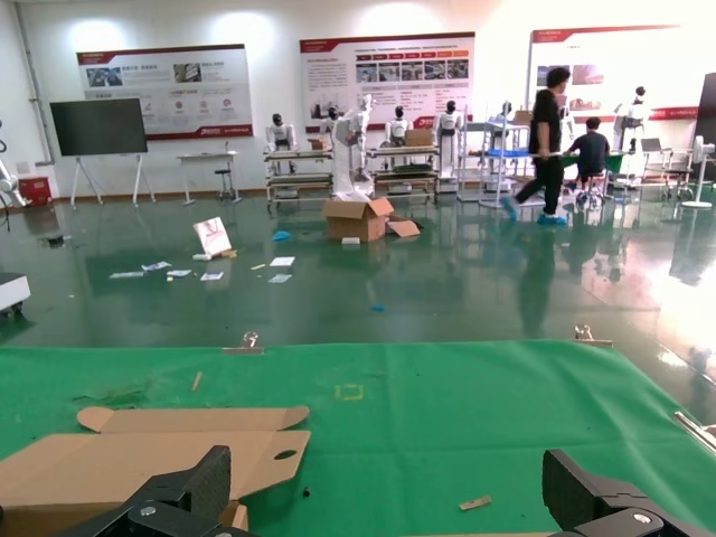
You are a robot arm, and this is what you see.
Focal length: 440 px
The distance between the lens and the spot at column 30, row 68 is six hundred sixty-five centimetres.
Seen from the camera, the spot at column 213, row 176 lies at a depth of seven hundred thirty-four centimetres.
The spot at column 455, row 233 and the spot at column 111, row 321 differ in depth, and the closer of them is the spot at column 111, row 321.
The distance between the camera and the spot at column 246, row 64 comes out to six hundred eighty-one centimetres.
